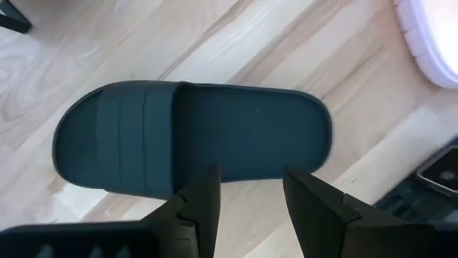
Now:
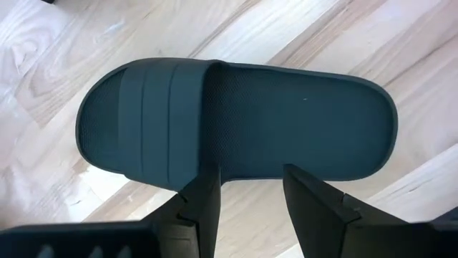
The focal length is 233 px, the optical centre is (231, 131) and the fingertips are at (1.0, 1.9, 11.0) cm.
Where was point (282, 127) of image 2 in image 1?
[242, 135]
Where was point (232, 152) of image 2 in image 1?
[201, 159]
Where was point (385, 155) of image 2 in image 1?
[324, 154]
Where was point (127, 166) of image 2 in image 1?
[105, 179]
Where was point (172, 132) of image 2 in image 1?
[147, 145]
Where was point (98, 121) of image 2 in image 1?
[75, 140]
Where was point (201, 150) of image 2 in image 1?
[174, 159]
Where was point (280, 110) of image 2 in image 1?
[240, 121]
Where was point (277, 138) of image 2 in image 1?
[238, 145]
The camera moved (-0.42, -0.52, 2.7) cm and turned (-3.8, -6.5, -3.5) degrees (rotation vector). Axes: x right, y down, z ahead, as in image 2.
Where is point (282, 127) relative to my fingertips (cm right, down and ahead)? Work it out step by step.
In image 1: (242, 135)
Lens distortion: small
With the camera's turn undone = (242, 135) rotated by (3.8, 6.5, 3.5) degrees = (269, 121)
Parallax in x = 269 - 282 = -13 px
Pixels from centre = 269 - 231 = 38 px
Depth = (focal length * move right - pixels from centre * move ahead) / parallax = (233 * (-0.42) - 38 * 2.7) / (-13) = (-97.86 - 102.6) / (-13) = -200.46 / (-13) = 15.4 cm
Right of the camera = (x - centre x) * depth / focal length = (282 - 231) * 15.4 / 233 = 3.4 cm
Down from the camera = (y - centre y) * depth / focal length = (127 - 131) * 15.4 / 233 = -0.3 cm
From the fingertips = (right, down, depth) - fingertips = (3.4, -0.3, 15.4) - (1.0, 1.9, 11.0) = (2.4, -2.2, 4.4) cm
If I closed now, would that point be between the fingertips? no
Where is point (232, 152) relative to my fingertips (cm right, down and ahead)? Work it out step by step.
In image 1: (201, 159)
Lens distortion: small, but the shift is too small to rely on once the turn is undone
Depth: about 17.0 cm
Right of the camera = (x - centre x) * depth / focal length = (232 - 231) * 17.0 / 233 = 0.1 cm
Down from the camera = (y - centre y) * depth / focal length = (152 - 131) * 17.0 / 233 = 1.5 cm
From the fingertips = (right, down, depth) - fingertips = (0.1, 1.5, 17.0) - (1.0, 1.9, 11.0) = (-0.9, -0.4, 6.0) cm
If I closed now, would that point be between the fingertips? no
